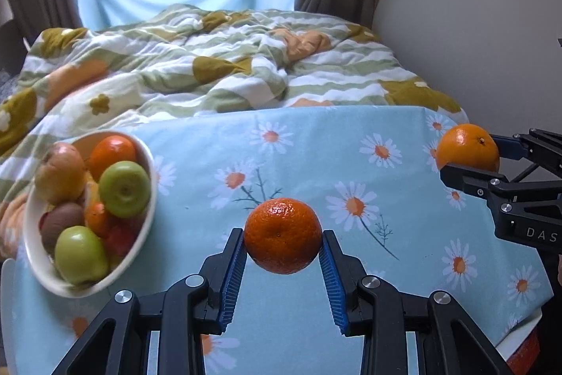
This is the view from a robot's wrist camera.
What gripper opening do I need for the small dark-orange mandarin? 3.5 centimeters.
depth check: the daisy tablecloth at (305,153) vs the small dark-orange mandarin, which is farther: The daisy tablecloth.
